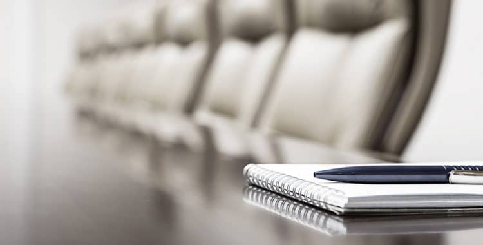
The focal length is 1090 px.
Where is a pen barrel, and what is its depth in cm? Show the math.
Position in the image: (388, 174)
Opposite edges: (315, 174), (447, 174)
Span in the image = 447 − 315 = 132 px
Physical span ≈ 7.5 cm
Depth = focal length × physical span / span in the image = 1090 × 7.5 / 132 = 61.9 cm
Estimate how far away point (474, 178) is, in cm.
62.3
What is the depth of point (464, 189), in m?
0.60
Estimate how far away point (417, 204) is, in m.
0.59
